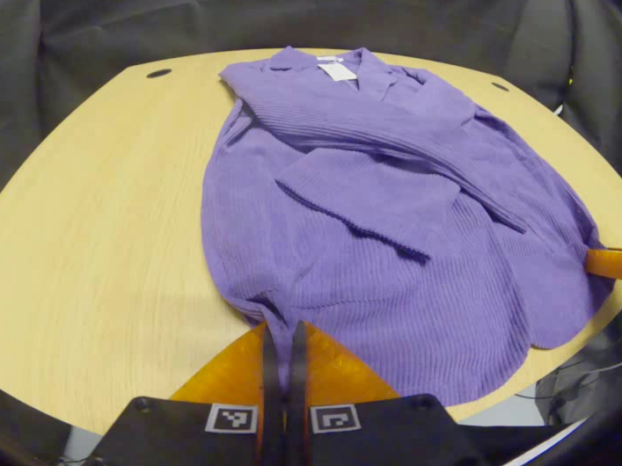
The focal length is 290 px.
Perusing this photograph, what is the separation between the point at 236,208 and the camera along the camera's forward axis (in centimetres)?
21.2

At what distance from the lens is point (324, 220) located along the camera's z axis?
21.8 cm

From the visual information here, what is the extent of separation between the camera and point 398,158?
0.246m

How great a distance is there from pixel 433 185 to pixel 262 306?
0.177 meters

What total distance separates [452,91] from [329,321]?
1.521 ft

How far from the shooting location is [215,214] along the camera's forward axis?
0.210 metres

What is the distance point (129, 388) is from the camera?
0.123m

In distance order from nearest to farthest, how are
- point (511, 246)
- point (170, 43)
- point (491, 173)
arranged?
point (511, 246), point (491, 173), point (170, 43)

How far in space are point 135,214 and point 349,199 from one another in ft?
0.614

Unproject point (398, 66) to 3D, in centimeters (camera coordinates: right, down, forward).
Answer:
(20.7, -41.4, 50.3)

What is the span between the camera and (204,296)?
0.568 feet

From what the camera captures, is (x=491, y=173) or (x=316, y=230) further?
(x=491, y=173)

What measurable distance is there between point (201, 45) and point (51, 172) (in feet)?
2.071

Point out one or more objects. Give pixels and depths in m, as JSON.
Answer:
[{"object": "light wooden table", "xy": [91, 224], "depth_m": 0.202}]

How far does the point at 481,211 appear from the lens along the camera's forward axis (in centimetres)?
21.6

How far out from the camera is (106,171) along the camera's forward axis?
0.251m

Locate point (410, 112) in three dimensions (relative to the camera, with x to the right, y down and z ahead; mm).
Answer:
(125, -163, 300)

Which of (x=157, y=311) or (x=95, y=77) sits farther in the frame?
(x=95, y=77)
